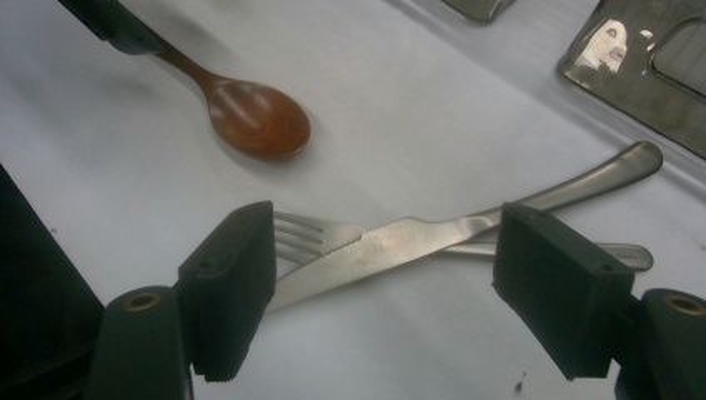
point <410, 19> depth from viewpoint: 23.2 centimeters.
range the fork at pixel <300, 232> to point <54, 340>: 12.9 centimeters.
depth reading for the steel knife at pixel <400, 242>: 17.1 centimeters.
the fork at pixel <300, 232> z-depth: 18.1 centimeters.
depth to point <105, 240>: 18.2 centimeters.
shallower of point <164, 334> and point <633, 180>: Point <164, 334>.
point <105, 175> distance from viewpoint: 19.5 centimeters.
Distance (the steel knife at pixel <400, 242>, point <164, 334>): 12.6 centimeters.
